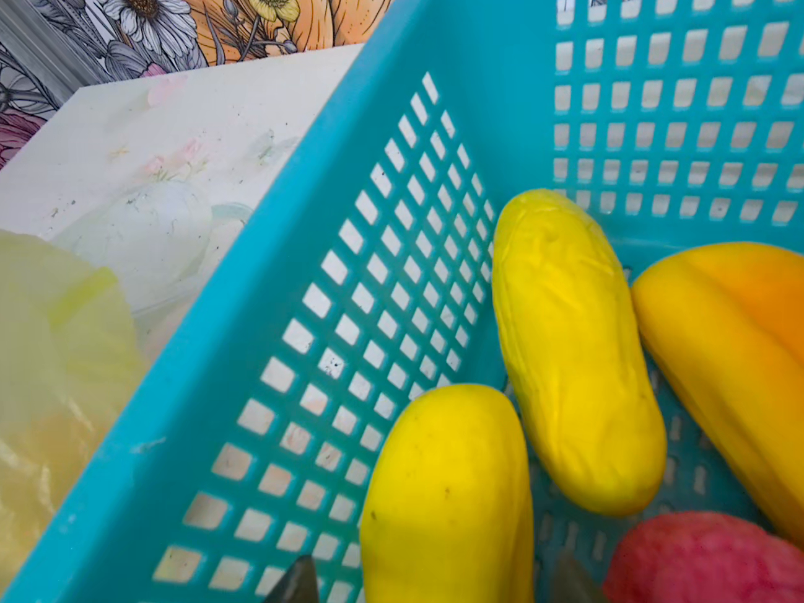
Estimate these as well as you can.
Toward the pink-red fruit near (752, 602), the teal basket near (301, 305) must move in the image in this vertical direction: down.
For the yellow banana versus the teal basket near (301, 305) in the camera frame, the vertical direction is down.
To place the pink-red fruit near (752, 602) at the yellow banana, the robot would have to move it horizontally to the left in the image.
